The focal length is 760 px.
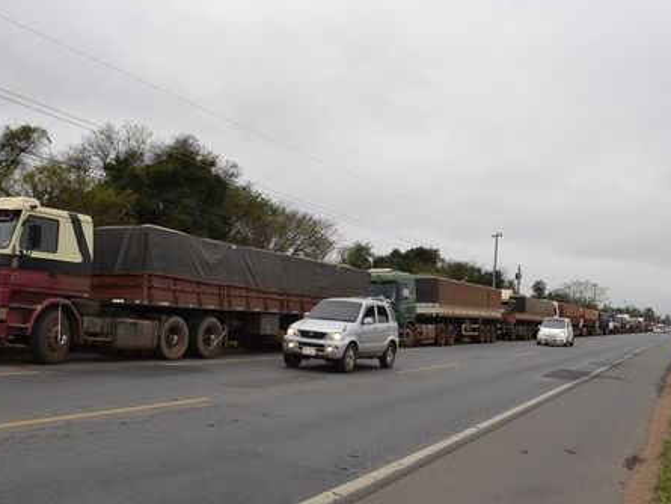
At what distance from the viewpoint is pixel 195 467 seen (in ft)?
23.7

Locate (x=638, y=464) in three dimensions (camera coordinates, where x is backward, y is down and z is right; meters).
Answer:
(-9.61, 2.61, 3.73)

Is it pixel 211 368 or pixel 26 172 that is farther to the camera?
pixel 26 172

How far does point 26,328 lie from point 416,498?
396 inches

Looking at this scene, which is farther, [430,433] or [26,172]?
[26,172]

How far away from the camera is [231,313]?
21.8 meters

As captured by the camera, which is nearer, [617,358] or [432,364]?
[432,364]

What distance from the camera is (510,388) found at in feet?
57.2

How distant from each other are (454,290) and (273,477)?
115 feet

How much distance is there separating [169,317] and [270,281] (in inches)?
209

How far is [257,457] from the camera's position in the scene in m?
7.92

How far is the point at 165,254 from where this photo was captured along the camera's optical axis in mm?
18296

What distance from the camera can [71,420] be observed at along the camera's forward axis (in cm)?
889

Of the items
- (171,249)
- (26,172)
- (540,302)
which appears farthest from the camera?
(540,302)

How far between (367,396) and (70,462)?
7525mm

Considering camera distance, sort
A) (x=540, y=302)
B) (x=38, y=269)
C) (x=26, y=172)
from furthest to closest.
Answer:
(x=540, y=302) > (x=26, y=172) > (x=38, y=269)

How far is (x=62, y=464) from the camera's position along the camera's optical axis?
6792mm

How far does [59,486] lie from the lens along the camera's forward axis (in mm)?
6073

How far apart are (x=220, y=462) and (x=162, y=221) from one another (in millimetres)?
42684

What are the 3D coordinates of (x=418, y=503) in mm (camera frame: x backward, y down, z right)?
(-6809, 2230, 732)

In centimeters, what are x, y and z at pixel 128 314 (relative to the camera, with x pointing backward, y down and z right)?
(-1781, 149, -493)

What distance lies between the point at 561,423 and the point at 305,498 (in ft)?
23.7

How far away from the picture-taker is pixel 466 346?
38.9 m
